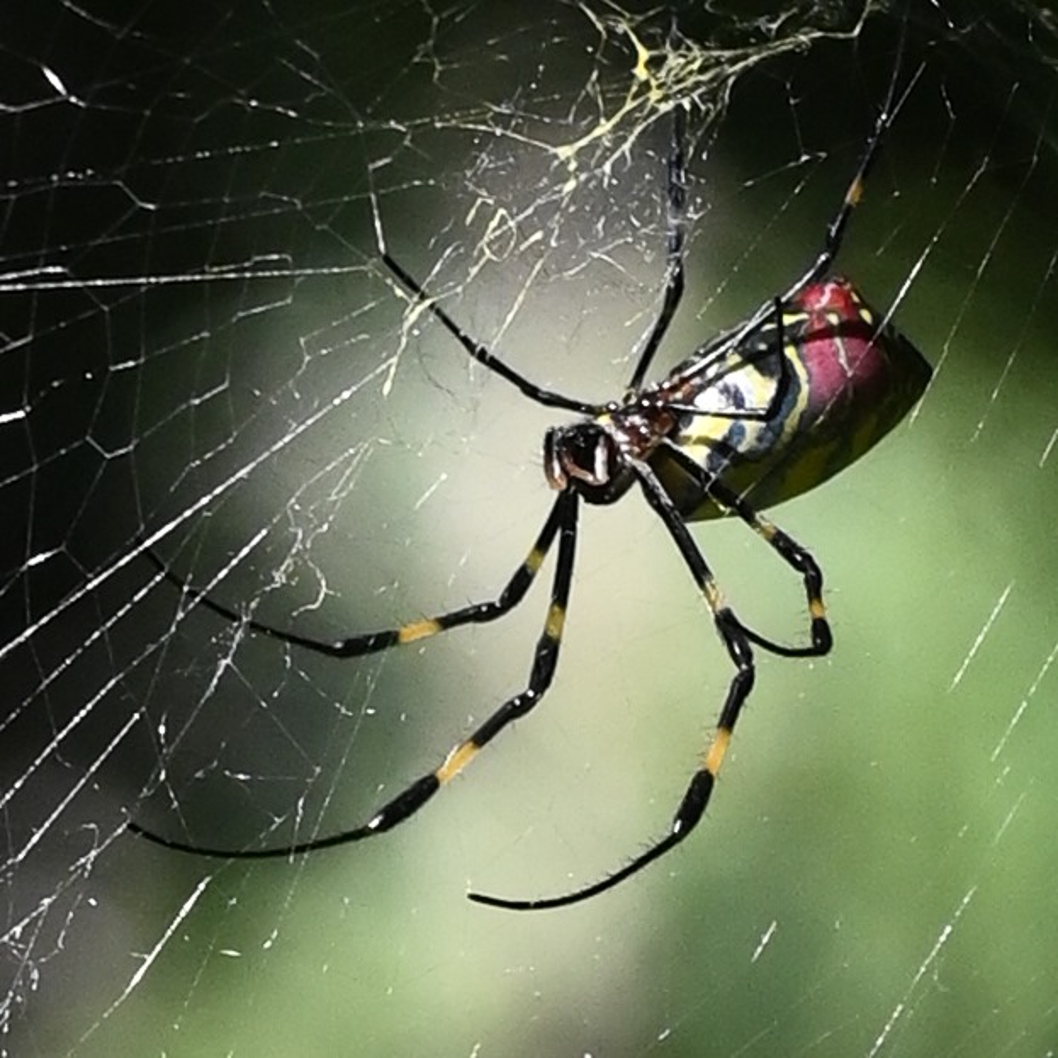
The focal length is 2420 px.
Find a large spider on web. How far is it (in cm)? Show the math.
Position in the image: (686, 472)
Edge pixels: (299, 853), (897, 58)
Apparent span = √((897 − 299)² + (853 − 58)²) = 995 px
Physical span ≈ 7.3 cm
Depth = focal length × physical span / apparent span = 2420 × 7.3 / 995 = 17.8 cm
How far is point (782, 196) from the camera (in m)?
0.237
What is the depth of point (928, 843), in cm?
22.2
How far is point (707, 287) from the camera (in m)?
0.234
